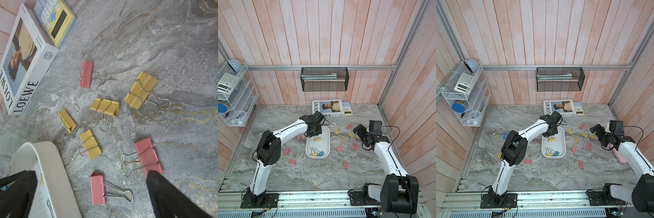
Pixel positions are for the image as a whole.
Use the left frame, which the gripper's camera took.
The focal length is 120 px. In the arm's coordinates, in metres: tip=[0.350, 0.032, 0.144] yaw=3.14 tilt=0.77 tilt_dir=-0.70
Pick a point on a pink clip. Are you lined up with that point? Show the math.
Pink clip: pixel (98, 189)
Where the gripper would land if lowered vertically: (138, 143)
Gap right in the picture ~ -0.078 m
Gap up in the picture ~ -0.098 m
Picture right, in the arm's axes = (cos(yaw), sin(yaw)) = (cos(3.14), sin(3.14)) = (-1.000, 0.002)
Picture up, in the arm's axes = (-sin(yaw), cos(yaw)) = (-0.002, -1.000)
Move = gap right * picture right + gap up * picture up = -0.078 * (-1.000, 0.002) + (-0.098) * (-0.002, -1.000) = (0.078, 0.098) m
New position = tip + move = (0.350, 0.032) + (0.078, 0.098) = (0.428, 0.130) m
Length of the move = sqrt(0.078**2 + 0.098**2) = 0.125 m
Lined up (within 0.02 m)? 0.125 >= 0.02, so no
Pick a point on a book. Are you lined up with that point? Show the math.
Book: pixel (23, 66)
Where the gripper would land if lowered vertically: (138, 143)
Gap right in the picture ~ -0.308 m
Gap up in the picture ~ 0.160 m
Picture right, in the arm's axes = (cos(yaw), sin(yaw)) = (cos(3.14), sin(3.14)) = (-1.000, 0.002)
Picture up, in the arm's axes = (-sin(yaw), cos(yaw)) = (-0.002, -1.000)
Move = gap right * picture right + gap up * picture up = -0.308 * (-1.000, 0.002) + 0.160 * (-0.002, -1.000) = (0.308, -0.161) m
New position = tip + move = (0.350, 0.032) + (0.308, -0.161) = (0.658, -0.129) m
Length of the move = sqrt(0.308**2 + (-0.161)**2) = 0.348 m
Lined up (within 0.02 m)? 0.348 >= 0.02, so no
